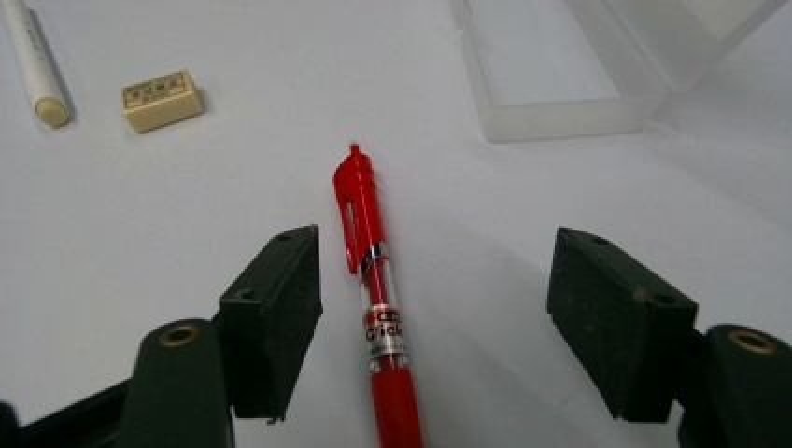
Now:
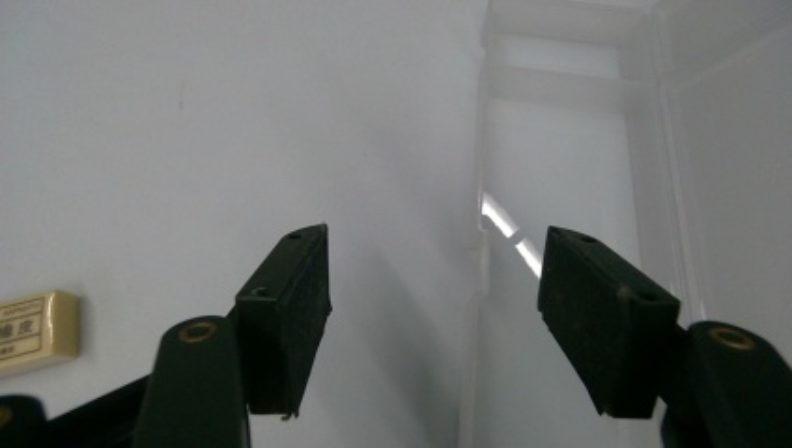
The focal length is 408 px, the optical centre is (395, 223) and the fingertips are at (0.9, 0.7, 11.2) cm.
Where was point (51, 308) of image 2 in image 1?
[186, 78]
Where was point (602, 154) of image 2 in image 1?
out of view
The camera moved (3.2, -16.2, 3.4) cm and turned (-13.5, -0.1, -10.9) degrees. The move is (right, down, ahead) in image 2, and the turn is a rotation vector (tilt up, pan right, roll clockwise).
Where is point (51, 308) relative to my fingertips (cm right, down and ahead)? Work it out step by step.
Match in image 1: (186, 78)
Lens distortion: small
With the camera's turn undone = (186, 78) rotated by (13.5, 0.1, 10.9) degrees = (204, -87)
Disparity in y = -87 - 308 = -395 px
Pixels from centre = -87 - 223 = -310 px
Depth = (focal length · move down - pixels from centre · move ahead) / disparity = (408 · (-16.2) - (-310) · 3.4) / (-395) = (-6609.6 - (-1054)) / (-395) = -5555.6 / (-395) = 14.1 cm
Right of the camera = (x - centre x) · depth / focal length = (51 - 395) · 14.1 / 408 = -11.9 cm
Down from the camera = (y - centre y) · depth / focal length = (308 - 223) · 14.1 / 408 = 2.9 cm
From the fingertips = (right, down, depth) - fingertips = (-11.9, 2.9, 14.1) - (0.9, 0.7, 11.2) = (-12.8, 2.2, 2.9) cm
Would closing now pinch that exact spot? no
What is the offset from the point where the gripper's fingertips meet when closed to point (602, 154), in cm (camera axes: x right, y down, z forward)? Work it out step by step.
Match in image 1: out of view, so can't triangulate
Depth by eye ≈ 17.6 cm
Right of the camera = (x - centre x) · depth / focal length = (602 - 395) · 17.6 / 408 = 8.9 cm
Down from the camera = (y - centre y) · depth / focal length = (154 - 223) · 17.6 / 408 = -3.0 cm
From the fingertips = (right, down, depth) - fingertips = (8.9, -3.0, 17.6) - (0.9, 0.7, 11.2) = (8.0, -3.7, 6.4) cm
Would closing now pinch that exact spot? no
